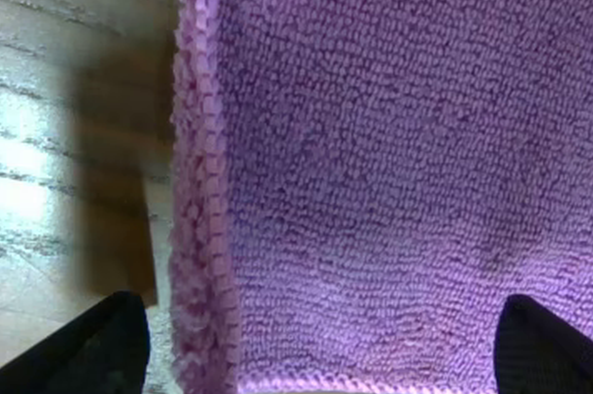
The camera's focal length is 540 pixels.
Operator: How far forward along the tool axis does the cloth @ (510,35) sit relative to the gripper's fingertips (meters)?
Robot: The cloth @ (510,35): 0.02m.
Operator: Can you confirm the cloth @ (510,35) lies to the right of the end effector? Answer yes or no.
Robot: Yes.
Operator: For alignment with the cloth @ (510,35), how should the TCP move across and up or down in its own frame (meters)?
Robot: The gripper should go 0.03m to the right and 0.05m up.
